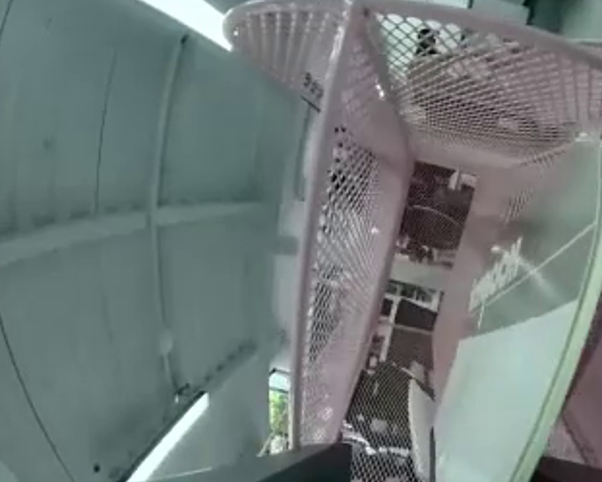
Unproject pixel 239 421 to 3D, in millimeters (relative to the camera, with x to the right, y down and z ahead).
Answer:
(-1036, 2470, 3884)

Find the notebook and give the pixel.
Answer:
[523,337]

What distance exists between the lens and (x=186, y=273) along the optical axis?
2771 mm

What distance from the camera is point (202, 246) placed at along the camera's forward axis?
9.615 ft

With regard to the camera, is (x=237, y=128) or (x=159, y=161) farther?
(x=237, y=128)

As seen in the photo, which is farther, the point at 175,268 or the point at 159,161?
the point at 175,268

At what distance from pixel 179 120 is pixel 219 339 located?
2.222m

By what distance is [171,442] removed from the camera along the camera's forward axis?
2.107m

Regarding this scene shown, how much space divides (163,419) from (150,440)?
0.780 ft

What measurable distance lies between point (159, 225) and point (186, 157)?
64.4cm

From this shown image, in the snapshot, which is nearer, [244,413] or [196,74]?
[196,74]

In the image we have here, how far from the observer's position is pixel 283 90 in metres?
3.297

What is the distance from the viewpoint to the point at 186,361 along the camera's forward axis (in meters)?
2.852

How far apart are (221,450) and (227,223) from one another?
289.0 centimetres

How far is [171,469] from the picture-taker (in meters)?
2.576

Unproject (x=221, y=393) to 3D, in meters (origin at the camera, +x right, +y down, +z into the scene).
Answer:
(-1.060, 1.776, 3.420)

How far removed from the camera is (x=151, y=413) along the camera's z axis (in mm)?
2418

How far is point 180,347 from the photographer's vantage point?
2.778 m
